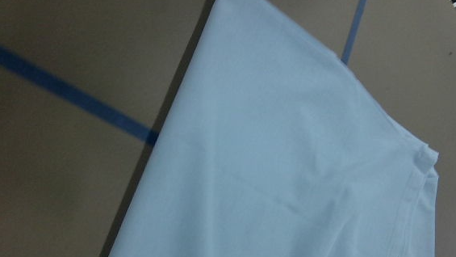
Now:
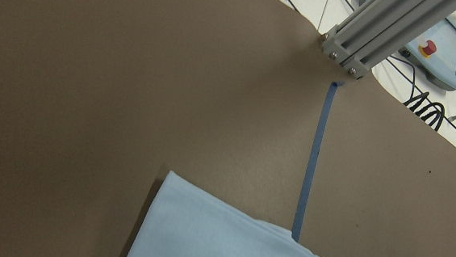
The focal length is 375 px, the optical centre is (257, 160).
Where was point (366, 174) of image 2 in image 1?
[401, 42]
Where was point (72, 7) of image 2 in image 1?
out of view
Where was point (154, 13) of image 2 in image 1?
out of view
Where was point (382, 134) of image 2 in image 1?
[419, 5]
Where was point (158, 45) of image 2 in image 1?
out of view
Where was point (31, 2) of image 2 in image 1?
out of view
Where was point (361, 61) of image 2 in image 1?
out of view
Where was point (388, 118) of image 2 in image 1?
out of view
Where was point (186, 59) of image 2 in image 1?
out of view
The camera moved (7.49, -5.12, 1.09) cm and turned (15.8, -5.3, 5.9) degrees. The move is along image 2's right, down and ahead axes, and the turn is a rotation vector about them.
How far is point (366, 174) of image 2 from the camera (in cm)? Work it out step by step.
In image 1: (401, 42)
Lens distortion: small
Corrected for the turn = (401, 42) rotated by (-15.8, 5.3, -5.9) degrees = (426, 131)
Parallax in x = 426 − 366 = 60 px
Pixels from centre = 426 − 257 = 169 px
Depth = (focal length × move right − pixels from centre × move ahead) / parallax = (375 × 7.49 − 169 × 1.09) / 60 = (2808.75 − 184.21) / 60 = 2624.54 / 60 = 43.7 cm
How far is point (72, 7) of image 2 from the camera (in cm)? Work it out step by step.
In image 1: out of view, so can't triangulate
Depth by eye ≈ 31.1 cm
